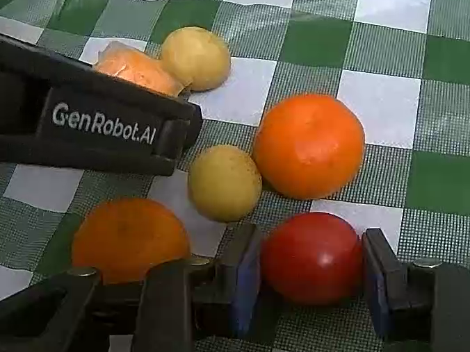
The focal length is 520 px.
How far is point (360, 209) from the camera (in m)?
0.180
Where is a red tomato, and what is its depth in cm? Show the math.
Pixel: (315, 255)
Endpoints: (312, 212), (312, 305)
Apparent size = 305 - 212 = 93 px
Physical size: about 2.5 cm
Distance from the camera = focal length * physical size / apparent size = 520 * 2.5 / 93 = 14.0 cm
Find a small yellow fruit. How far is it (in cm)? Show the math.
Pixel: (226, 183)
Endpoints: (224, 144), (224, 221)
Apparent size = 221 - 144 = 77 px
Physical size: about 2.6 cm
Distance from the camera = focal length * physical size / apparent size = 520 * 2.6 / 77 = 17.6 cm
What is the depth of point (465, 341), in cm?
6.9
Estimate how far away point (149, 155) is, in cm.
11.5
